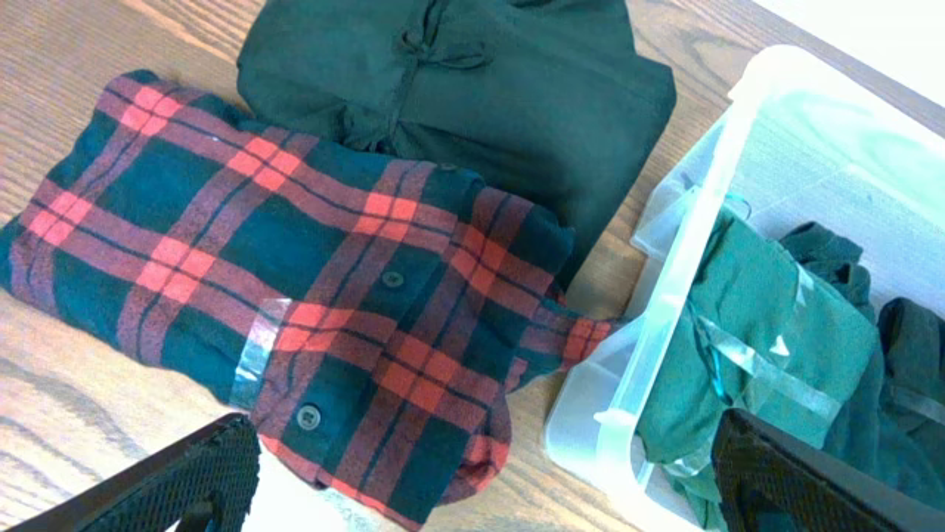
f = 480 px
The container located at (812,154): left or right of the hand?
Right.
How far ahead of the fingertips, along the approach axis, is the container (inches)?
9.6 inches.
